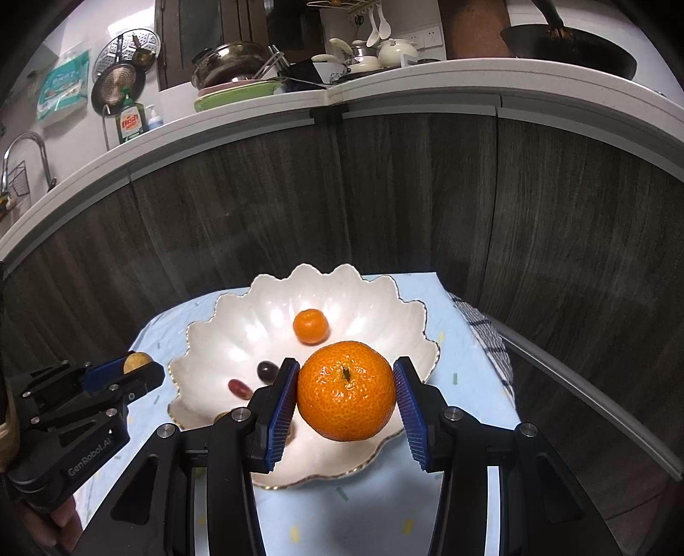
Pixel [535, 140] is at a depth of 204 millimetres.
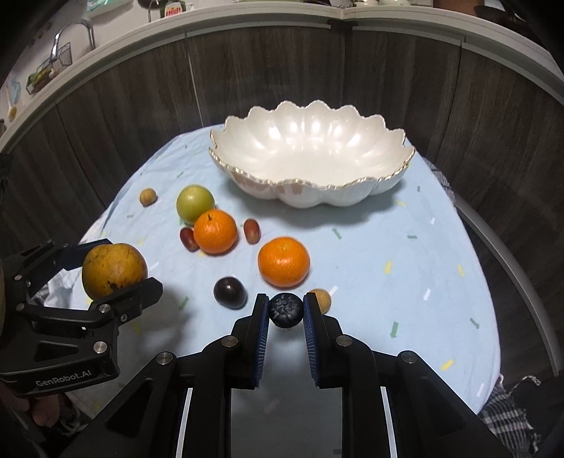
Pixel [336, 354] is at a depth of 70 millimetres.
